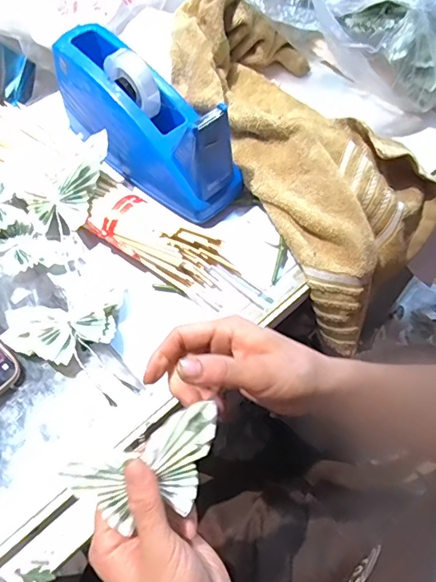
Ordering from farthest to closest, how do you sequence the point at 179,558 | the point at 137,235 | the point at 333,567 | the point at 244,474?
the point at 244,474 > the point at 333,567 > the point at 137,235 > the point at 179,558

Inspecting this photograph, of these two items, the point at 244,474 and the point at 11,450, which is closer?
the point at 11,450

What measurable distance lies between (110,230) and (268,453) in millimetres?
366

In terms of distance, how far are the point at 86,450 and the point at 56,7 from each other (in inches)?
27.94

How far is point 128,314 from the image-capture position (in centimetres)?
41.3

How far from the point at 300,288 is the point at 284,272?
2.3 centimetres

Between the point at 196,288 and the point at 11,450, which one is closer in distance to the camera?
the point at 11,450

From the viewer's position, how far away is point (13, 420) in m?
0.369

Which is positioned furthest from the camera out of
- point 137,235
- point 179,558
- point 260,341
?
point 137,235

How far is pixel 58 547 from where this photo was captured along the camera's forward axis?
46.8cm

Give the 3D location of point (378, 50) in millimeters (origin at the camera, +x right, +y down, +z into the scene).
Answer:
(149, -223, 431)

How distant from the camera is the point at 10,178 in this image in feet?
1.495

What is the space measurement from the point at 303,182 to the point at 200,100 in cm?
13.5

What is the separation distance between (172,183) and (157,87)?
3.47 inches

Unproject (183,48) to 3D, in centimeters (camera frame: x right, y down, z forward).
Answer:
(-3.7, -25.7, 49.3)

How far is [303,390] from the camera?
0.307 meters

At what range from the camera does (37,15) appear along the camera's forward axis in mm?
735

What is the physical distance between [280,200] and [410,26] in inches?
8.31

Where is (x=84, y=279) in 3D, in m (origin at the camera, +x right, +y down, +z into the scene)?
(-0.123, -0.011, 0.428)

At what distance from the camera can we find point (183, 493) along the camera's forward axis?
11.57 inches

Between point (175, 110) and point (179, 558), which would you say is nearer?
point (179, 558)

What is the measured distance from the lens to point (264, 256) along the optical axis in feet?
1.493

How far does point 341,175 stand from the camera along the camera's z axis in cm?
44.7
